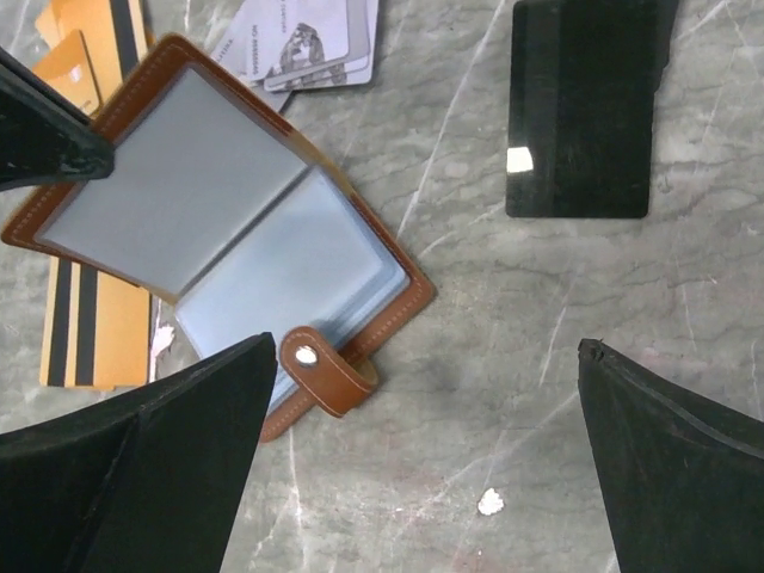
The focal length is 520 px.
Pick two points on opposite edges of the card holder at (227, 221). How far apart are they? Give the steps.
Real span ~ 12.2 cm
Edges: (117, 158), (370, 354)
Span in the image = sqrt((370 - 117)**2 + (354 - 158)**2) = 320 px
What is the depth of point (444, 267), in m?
0.21
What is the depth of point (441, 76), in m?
0.22
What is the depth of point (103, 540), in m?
0.08
